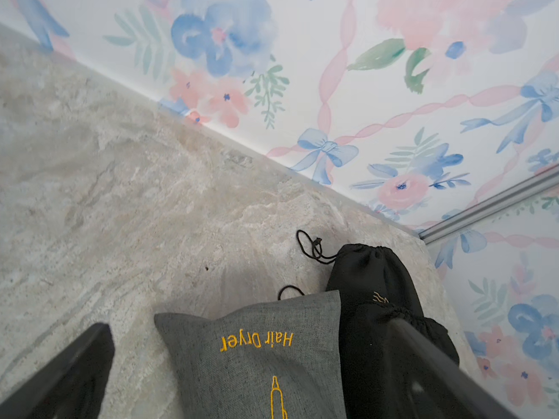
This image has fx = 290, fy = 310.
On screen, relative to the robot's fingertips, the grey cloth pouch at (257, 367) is lower.
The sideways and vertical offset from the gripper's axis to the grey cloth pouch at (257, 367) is 0.7 cm right and 17.3 cm down.
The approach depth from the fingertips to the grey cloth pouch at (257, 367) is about 9.1 cm.
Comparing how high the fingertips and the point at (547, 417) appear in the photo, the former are higher.
